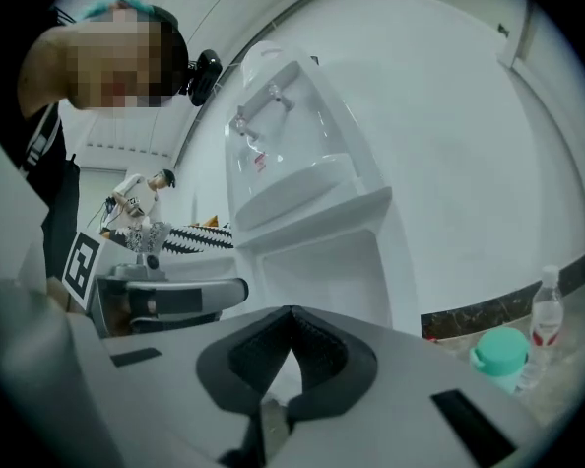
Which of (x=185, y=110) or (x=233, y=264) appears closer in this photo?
(x=233, y=264)

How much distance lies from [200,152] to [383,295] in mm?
2130

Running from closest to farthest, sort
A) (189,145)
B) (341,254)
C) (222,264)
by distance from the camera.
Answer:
(222,264) < (341,254) < (189,145)

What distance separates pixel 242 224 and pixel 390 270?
0.234 metres

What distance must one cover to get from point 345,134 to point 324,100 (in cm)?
8.0

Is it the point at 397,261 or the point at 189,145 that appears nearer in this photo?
the point at 397,261

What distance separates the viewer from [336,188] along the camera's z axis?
0.160 metres

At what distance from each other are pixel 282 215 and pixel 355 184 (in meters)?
0.105

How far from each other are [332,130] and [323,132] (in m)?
0.020

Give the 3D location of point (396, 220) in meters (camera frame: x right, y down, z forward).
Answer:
(0.122, -0.016, 0.152)

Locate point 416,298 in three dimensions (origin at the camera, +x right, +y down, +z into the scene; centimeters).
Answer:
(14.4, 7.6, 13.6)

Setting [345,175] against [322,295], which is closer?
[345,175]

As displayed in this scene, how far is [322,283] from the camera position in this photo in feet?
1.265

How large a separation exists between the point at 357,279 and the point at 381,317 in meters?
0.110

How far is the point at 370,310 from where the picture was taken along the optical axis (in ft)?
1.011

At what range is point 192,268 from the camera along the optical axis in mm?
253

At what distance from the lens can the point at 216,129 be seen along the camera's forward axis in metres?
1.271

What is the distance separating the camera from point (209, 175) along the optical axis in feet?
4.162

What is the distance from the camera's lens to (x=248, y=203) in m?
0.211

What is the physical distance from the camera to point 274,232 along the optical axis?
0.226 meters

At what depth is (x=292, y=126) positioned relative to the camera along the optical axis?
0.779ft

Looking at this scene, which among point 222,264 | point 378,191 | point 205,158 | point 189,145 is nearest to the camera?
point 378,191

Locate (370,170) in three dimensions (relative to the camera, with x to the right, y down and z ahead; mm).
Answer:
(83, -67, 139)
